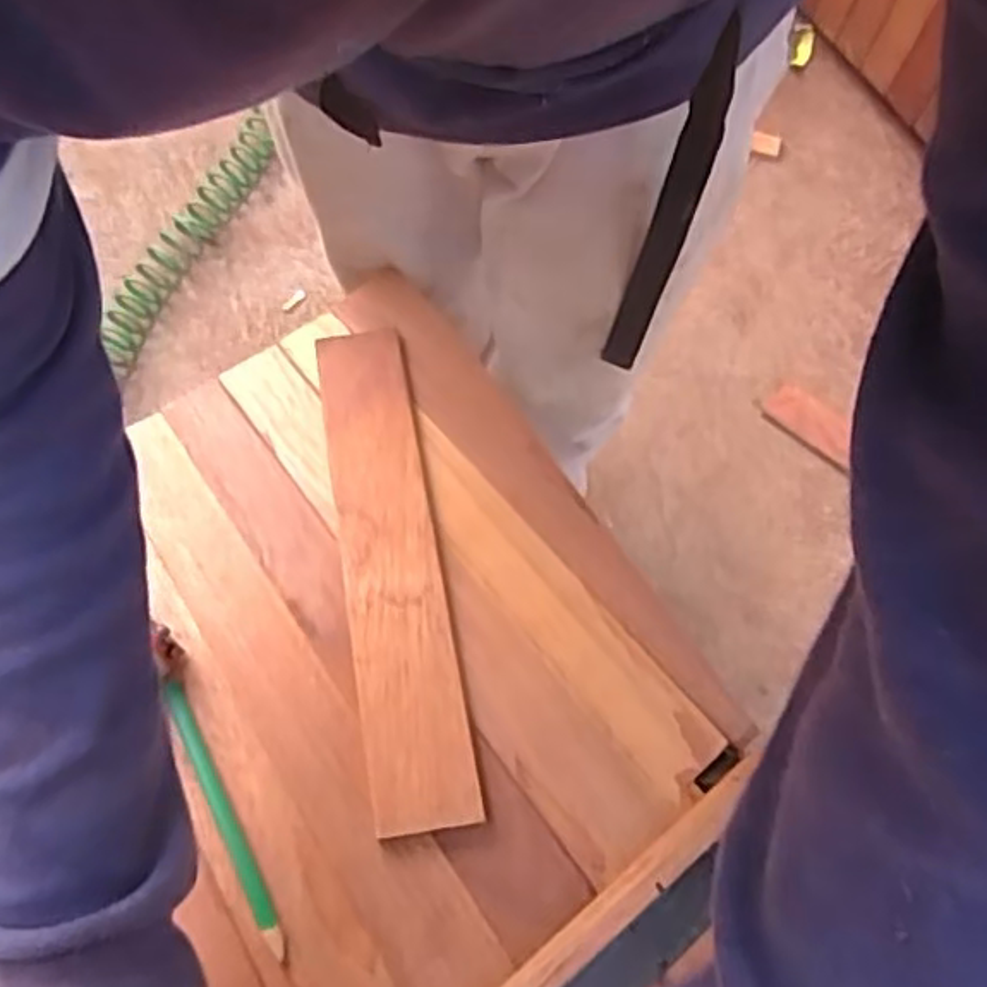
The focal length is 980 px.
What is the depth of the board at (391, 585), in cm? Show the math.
Edge pixels: (346, 335), (432, 833)
Real span ≈ 34.1 cm
Span in the image = √((432 - 346)² + (833 - 335)²) = 505 px
Depth = focal length × real span / span in the image = 980 × 34.1 / 505 = 66.2 cm
